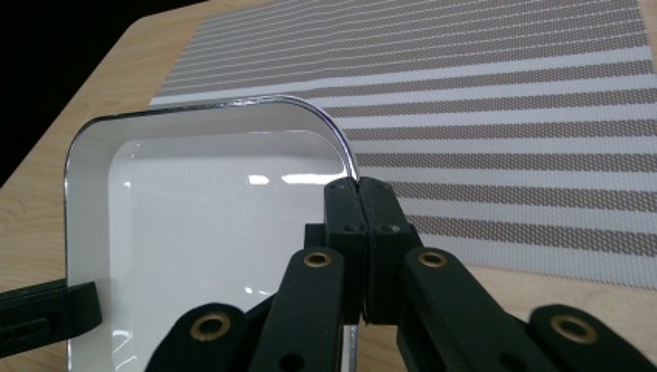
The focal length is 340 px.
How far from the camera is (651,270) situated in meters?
0.149

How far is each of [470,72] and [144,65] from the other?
1.366 ft

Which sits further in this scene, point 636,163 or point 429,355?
point 636,163

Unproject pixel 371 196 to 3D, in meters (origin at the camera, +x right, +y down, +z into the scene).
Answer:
(0.012, 0.003, 0.090)

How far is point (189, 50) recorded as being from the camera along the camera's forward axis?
42.6 centimetres

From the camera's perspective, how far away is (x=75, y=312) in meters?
0.157

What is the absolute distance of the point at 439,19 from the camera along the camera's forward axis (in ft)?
0.934

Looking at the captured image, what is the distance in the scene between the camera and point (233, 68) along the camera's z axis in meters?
0.364

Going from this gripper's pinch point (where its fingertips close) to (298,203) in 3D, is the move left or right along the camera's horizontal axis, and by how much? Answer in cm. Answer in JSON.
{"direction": "left", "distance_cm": 2.1}

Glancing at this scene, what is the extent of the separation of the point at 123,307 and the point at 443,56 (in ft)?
0.886

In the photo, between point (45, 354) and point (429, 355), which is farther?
point (45, 354)

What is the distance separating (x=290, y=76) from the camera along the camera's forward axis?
1.046 feet

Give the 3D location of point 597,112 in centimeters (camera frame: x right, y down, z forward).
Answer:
(15.6, -4.3, 19.4)

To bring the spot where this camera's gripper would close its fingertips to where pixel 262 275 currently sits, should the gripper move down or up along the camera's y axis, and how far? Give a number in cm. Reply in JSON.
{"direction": "down", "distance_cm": 3.3}

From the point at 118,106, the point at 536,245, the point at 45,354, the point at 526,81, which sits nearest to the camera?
the point at 536,245

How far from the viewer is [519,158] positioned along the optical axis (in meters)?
0.197

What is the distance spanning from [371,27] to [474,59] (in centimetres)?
10.9

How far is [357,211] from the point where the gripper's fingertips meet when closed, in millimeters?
28

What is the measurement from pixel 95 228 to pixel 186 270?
0.163 ft

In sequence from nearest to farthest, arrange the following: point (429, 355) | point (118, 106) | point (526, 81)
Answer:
point (429, 355) < point (526, 81) < point (118, 106)

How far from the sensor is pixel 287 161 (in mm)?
141

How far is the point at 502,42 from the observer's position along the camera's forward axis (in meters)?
0.246

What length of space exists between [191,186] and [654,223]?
220 mm

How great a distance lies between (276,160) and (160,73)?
14.22 inches

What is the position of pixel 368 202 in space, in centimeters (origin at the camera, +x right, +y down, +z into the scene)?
(1.0, 0.4, 8.8)

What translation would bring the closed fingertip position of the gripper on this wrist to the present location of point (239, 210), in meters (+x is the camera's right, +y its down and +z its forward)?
(-0.049, 0.005, 0.041)

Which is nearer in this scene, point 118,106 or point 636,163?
point 636,163
